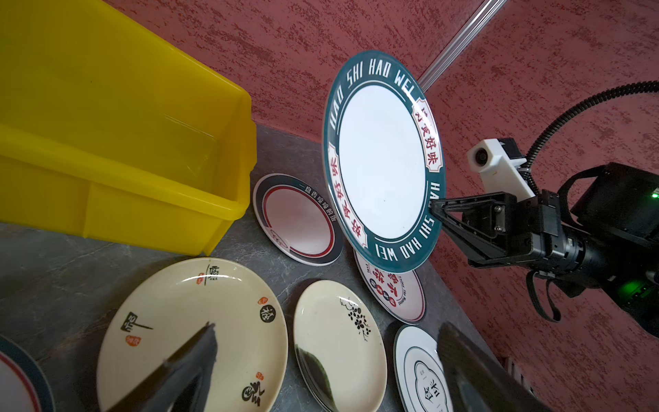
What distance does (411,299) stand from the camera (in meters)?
0.47

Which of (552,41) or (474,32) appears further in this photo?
(474,32)

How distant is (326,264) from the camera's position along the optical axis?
0.36 m

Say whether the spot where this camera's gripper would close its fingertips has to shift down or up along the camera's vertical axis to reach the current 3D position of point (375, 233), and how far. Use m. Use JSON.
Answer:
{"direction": "up", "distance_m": 0.028}

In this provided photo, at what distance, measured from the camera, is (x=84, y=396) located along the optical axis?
156mm

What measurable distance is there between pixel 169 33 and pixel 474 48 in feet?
2.56

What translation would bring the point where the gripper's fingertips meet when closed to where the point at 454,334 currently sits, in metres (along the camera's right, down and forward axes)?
(0.047, -0.007, -0.010)

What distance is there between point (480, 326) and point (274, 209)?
679 mm

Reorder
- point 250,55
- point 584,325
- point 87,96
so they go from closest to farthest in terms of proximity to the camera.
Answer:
1. point 87,96
2. point 250,55
3. point 584,325

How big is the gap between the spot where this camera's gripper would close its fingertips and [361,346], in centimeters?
27.4

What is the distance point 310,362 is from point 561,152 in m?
0.72

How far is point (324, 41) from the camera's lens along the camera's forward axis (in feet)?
1.64

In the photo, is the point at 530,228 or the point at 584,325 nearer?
the point at 530,228

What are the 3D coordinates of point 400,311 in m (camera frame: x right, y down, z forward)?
(0.136, 0.185, 0.428)

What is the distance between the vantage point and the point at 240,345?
231 mm

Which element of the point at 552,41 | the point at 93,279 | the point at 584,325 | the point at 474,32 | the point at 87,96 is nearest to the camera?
the point at 93,279

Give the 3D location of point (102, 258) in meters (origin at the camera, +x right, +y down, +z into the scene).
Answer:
(-0.201, 0.045, 0.207)

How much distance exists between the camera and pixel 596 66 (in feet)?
1.74

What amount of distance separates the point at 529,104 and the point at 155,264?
2.788 feet

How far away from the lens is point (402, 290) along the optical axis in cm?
48.4

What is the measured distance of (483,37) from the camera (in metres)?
0.67

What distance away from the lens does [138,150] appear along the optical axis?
290 mm

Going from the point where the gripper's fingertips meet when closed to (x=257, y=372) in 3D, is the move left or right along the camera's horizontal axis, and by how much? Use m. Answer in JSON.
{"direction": "left", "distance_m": 0.067}

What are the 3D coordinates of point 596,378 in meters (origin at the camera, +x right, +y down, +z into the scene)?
(0.611, 0.368, 0.524)

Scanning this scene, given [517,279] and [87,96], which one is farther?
[517,279]

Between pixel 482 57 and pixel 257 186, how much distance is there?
0.74m

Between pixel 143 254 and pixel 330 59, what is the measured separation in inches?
20.16
